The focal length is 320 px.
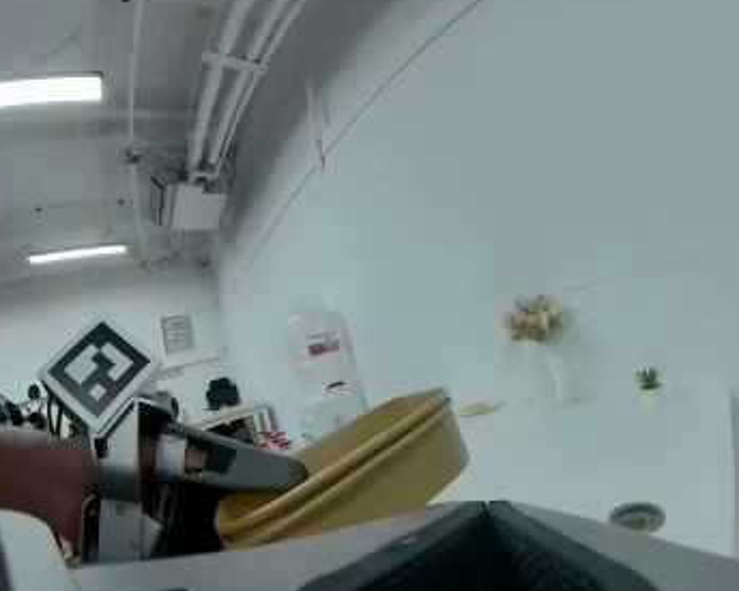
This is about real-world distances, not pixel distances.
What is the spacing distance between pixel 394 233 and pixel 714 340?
1.21 m

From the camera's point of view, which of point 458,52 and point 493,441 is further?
point 458,52

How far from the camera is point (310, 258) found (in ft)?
7.12

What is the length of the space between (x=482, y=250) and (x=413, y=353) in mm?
552

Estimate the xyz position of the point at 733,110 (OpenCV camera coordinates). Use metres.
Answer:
(0.724, -0.460, 0.366)

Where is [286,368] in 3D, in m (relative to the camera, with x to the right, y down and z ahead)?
(-0.707, 0.593, 2.782)

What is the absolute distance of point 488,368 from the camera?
1003mm

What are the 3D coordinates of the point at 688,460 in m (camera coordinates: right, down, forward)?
(0.442, 0.238, 0.270)

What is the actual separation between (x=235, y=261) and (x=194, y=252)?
1728 millimetres

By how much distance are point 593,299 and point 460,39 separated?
1089 millimetres

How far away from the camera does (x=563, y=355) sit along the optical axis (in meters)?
0.76

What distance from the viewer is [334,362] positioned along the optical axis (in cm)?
178.2

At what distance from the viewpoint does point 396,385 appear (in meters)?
1.47

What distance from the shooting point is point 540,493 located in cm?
37.6

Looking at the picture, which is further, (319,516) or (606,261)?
(606,261)

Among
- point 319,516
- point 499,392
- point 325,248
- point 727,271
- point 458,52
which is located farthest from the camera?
point 325,248

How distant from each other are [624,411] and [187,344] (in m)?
5.79

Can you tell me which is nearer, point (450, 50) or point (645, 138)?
point (645, 138)

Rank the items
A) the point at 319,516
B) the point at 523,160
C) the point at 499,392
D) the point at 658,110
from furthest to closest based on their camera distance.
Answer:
the point at 499,392, the point at 523,160, the point at 658,110, the point at 319,516

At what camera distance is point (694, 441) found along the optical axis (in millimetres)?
301

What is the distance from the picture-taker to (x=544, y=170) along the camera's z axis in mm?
798

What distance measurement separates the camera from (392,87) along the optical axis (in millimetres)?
1409

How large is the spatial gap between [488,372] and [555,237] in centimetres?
49.9
